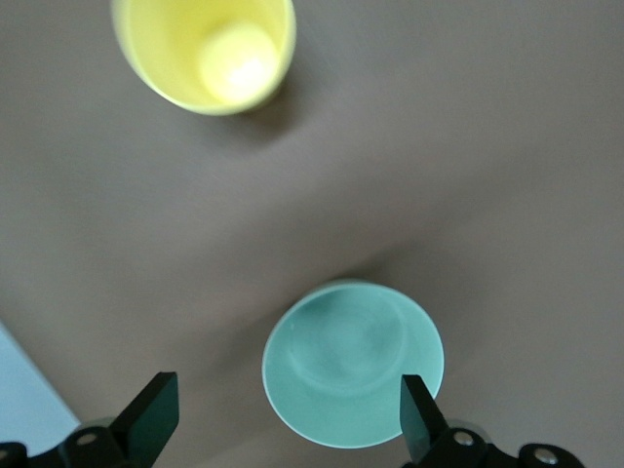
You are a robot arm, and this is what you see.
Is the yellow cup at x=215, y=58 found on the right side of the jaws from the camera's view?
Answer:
no
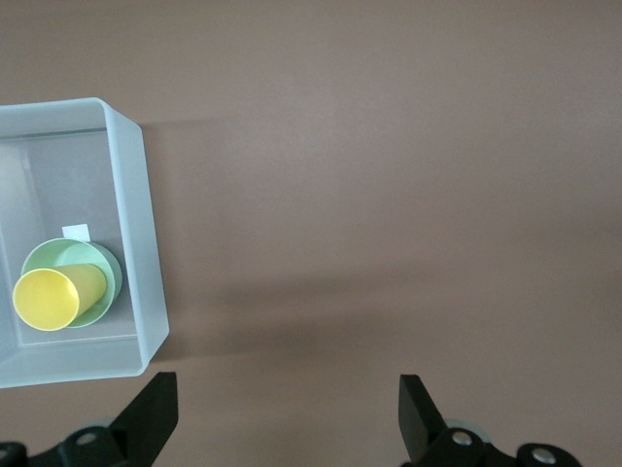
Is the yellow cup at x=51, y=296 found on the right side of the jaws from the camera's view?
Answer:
no
